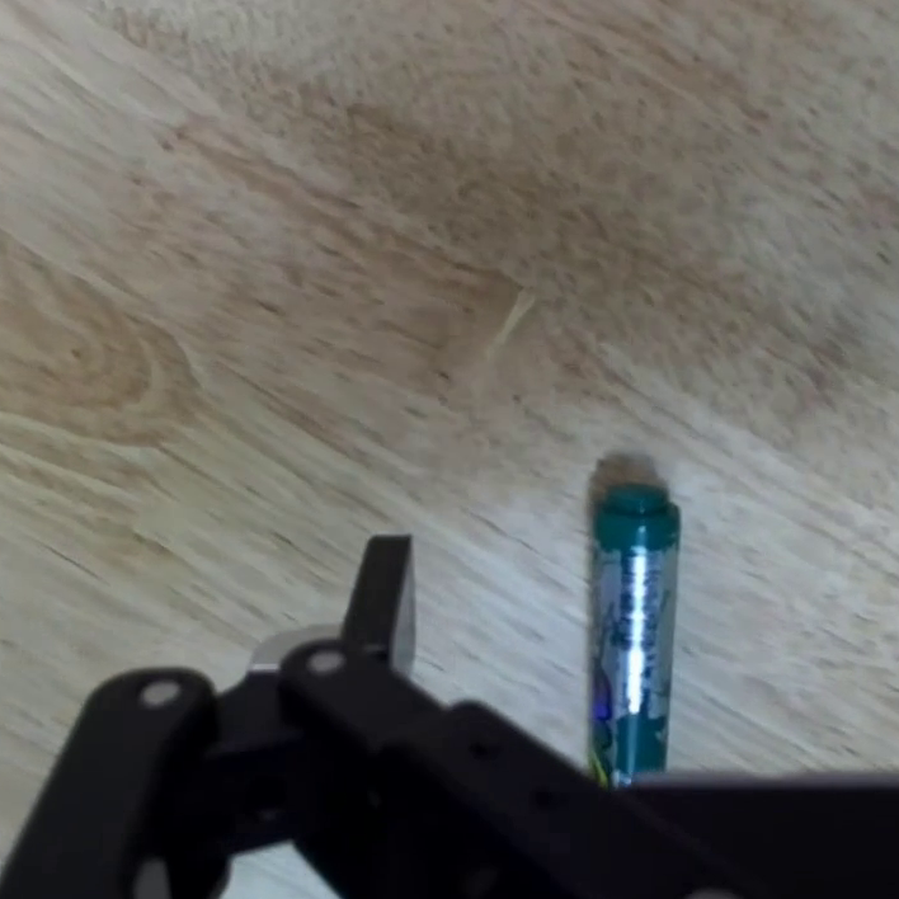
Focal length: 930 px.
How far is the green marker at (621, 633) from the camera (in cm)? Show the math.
Physical size ≈ 2.0 cm
Opposite edges: (588, 632), (675, 636)
Size in the image = √((675 − 588)² + (636 − 632)²) = 87 px
Depth = focal length × physical size ÷ size in the image = 930 × 2.0 ÷ 87 = 21.4 cm
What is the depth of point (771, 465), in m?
0.220
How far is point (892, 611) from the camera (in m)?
0.228
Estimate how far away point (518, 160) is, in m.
0.207
